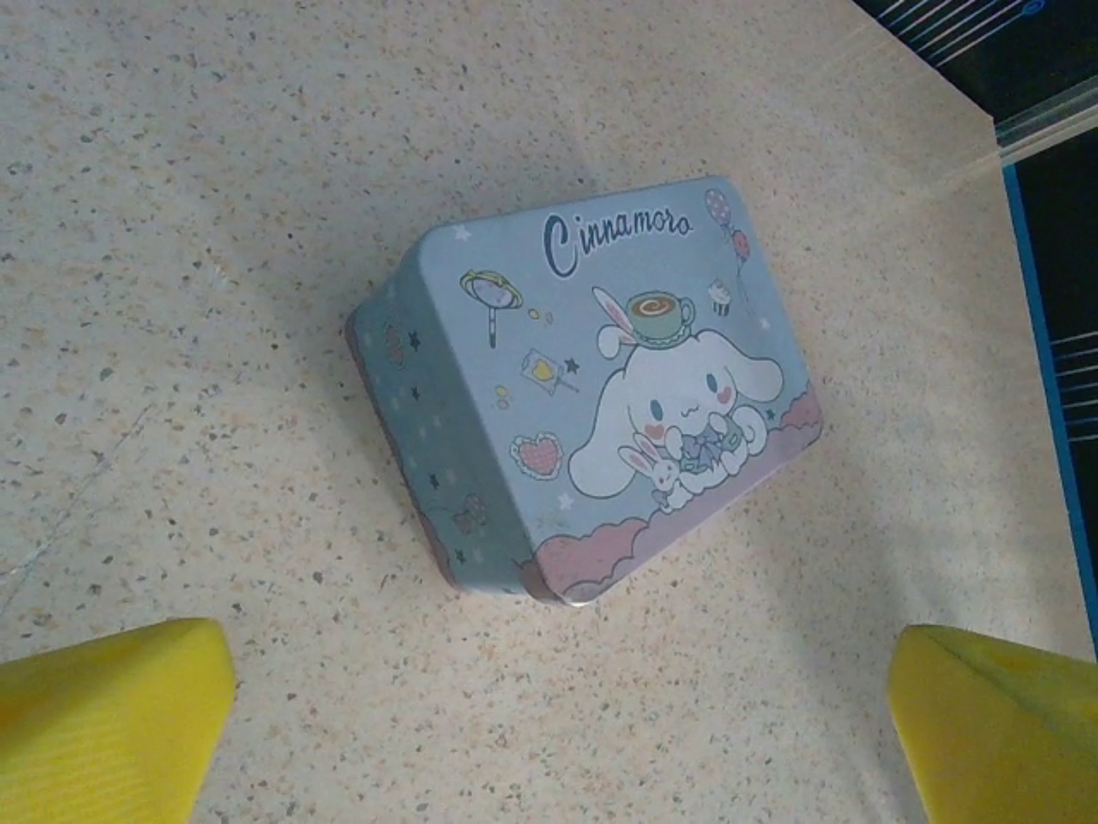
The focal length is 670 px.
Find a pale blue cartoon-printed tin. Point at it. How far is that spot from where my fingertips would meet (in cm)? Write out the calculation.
Where the fingertips would meet: at (558, 656), depth ~ 9.3 cm
Pale blue cartoon-printed tin: at (585, 373), depth ~ 23.0 cm
Ahead = object depth - fingertip depth = 23.0 - 9.3 = 13.7 cm
Right of the fingertips ~ 1.1 cm
Down from the fingertips ~ -4.7 cm
Total distance = sqrt(ahead**2 + right**2 + down**2) = sqrt(13.7**2 + 1.1**2 + (-4.7)**2) = 14.5 cm
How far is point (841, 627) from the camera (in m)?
0.407
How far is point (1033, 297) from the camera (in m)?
0.741
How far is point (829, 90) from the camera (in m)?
0.542
